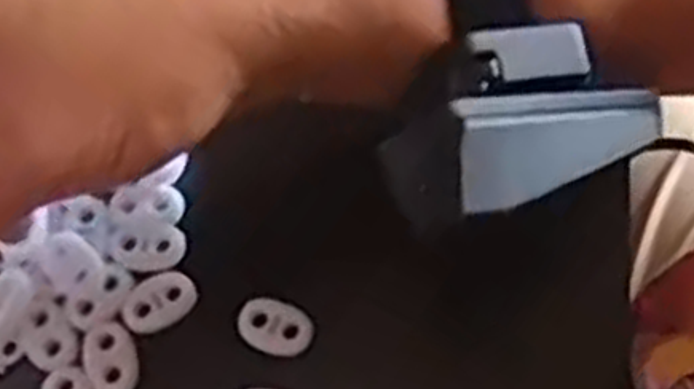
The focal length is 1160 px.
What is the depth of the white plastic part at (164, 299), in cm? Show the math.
Edges: (124, 324), (192, 281)
True size: about 2.4 cm
Size in pixels = sqrt((192 - 124)^2 + (324 - 281)^2) = 80 px
Depth = focal length * true size / size in pixels = 1160 * 2.4 / 80 = 34.8 cm
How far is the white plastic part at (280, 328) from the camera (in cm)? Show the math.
Edges: (236, 328), (314, 328)
True size: about 2.3 cm
Size in pixels = 314 - 236 = 78 px
Depth = focal length * true size / size in pixels = 1160 * 2.3 / 78 = 34.2 cm
